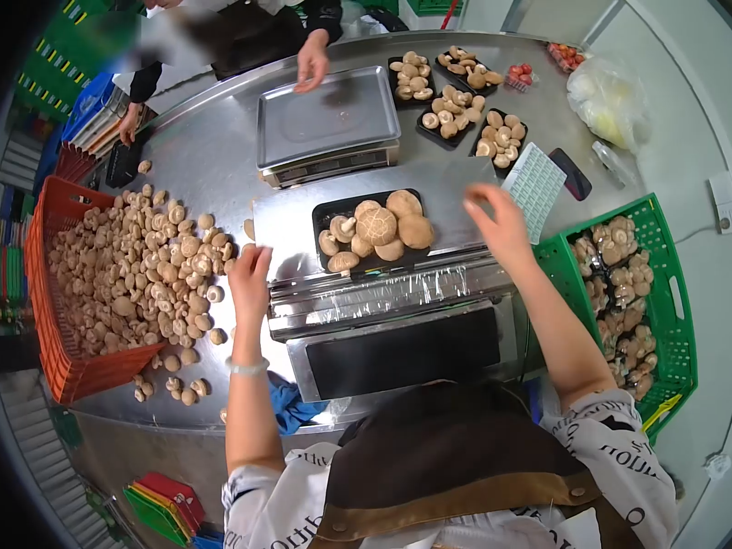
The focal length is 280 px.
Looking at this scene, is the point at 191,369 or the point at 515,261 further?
the point at 191,369

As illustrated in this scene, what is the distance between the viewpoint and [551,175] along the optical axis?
0.57 m

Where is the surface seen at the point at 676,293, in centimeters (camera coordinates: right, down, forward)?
(67.7, 4.4, 32.9)

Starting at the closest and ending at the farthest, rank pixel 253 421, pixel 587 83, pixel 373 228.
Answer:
pixel 253 421, pixel 373 228, pixel 587 83

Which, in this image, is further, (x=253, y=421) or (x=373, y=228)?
(x=373, y=228)

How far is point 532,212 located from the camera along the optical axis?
587mm

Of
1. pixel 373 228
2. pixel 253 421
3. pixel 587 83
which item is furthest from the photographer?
pixel 587 83

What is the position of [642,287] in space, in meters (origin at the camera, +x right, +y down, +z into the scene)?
(0.627, 0.031, 0.412)

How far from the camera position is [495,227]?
33.9cm

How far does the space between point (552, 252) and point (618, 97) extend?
0.47 m

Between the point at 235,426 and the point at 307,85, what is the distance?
0.59m

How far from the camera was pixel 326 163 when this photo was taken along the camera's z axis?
23.14 inches

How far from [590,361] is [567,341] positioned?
0.05 m

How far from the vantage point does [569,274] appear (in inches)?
17.04

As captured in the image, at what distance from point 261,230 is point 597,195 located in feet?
2.97

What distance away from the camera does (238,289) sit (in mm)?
343

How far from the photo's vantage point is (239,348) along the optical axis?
0.34m

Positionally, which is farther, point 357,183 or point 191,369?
point 191,369

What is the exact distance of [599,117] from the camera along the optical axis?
1.502ft

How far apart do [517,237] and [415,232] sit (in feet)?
0.50

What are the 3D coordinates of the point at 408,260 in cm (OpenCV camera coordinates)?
(7.0, -2.4, 46.7)

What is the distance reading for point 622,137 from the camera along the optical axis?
1.375 ft

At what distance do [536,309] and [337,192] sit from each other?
374mm
